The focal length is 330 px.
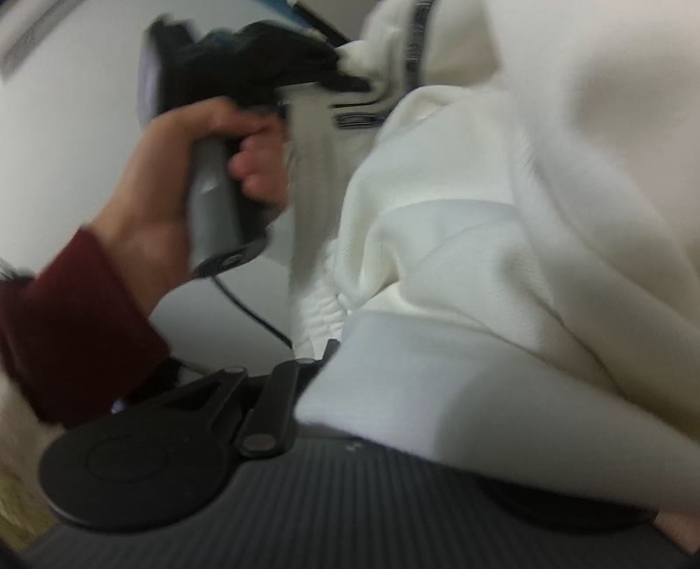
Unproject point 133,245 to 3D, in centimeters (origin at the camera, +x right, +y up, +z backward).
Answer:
(-13.7, 2.2, -16.5)

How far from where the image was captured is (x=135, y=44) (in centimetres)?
100.5

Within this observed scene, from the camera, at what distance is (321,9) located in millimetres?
774

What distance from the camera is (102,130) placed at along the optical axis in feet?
3.15

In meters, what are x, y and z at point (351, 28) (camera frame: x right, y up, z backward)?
(-0.018, 0.810, -0.812)

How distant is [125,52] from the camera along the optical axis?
3.223 ft

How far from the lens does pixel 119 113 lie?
3.280 feet

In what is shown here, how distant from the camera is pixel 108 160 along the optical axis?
0.98 meters

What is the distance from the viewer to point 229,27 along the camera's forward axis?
1.23 metres

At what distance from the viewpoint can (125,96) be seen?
3.311 feet

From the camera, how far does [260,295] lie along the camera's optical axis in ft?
4.20

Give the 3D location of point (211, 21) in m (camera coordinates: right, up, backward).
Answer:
(-0.768, 1.373, -1.175)
